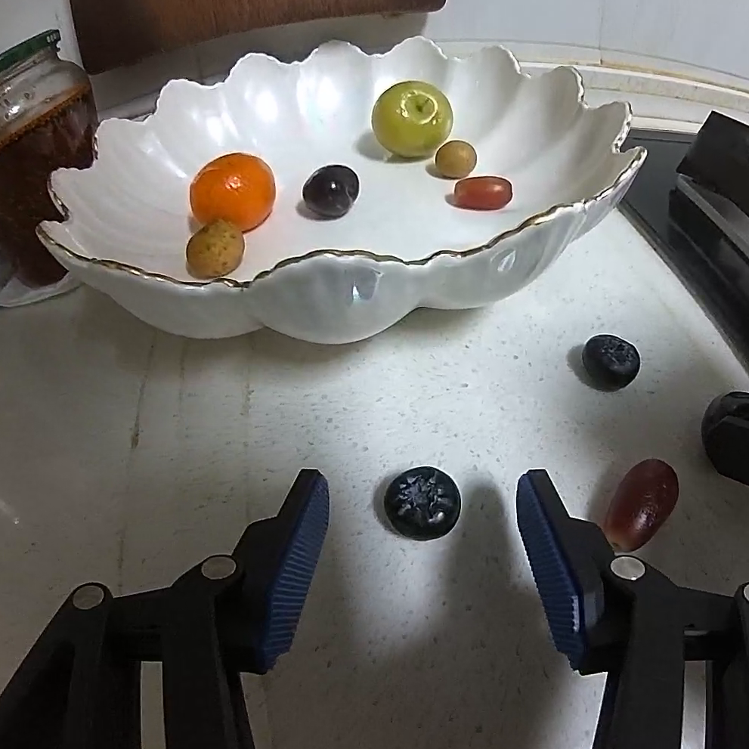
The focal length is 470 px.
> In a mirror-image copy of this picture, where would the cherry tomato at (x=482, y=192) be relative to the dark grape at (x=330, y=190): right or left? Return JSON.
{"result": "left"}
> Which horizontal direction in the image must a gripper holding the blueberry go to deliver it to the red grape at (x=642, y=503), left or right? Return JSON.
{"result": "right"}
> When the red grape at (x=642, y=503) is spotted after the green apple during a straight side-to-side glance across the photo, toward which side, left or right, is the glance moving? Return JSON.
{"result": "right"}
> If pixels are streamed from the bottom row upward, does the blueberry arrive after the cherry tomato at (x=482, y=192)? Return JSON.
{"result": "no"}
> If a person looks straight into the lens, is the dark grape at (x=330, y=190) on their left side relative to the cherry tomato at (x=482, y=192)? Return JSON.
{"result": "no"}
